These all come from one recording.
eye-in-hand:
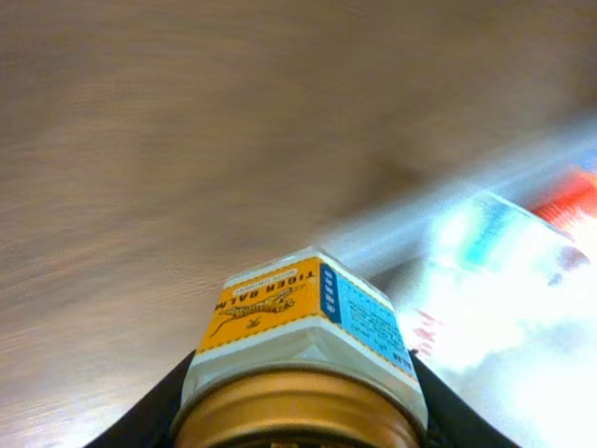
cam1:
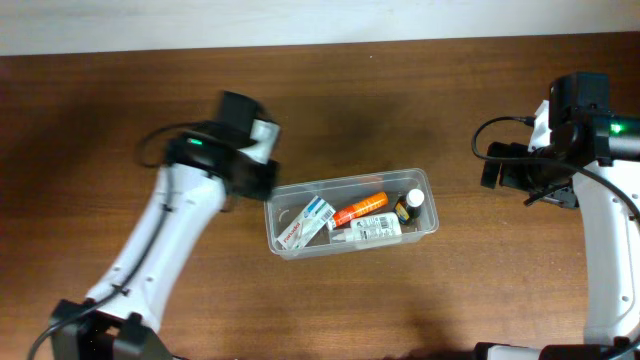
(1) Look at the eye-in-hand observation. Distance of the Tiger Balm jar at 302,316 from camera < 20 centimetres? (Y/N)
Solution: Y
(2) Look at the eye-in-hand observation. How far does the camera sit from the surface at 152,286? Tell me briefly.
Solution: The depth is 24.5 centimetres.
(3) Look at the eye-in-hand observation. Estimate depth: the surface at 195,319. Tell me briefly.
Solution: Roughly 24.9 centimetres.
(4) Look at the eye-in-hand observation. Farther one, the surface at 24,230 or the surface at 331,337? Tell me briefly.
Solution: The more distant is the surface at 24,230.
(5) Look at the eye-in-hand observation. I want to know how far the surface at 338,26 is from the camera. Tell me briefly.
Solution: About 23.2 centimetres from the camera.
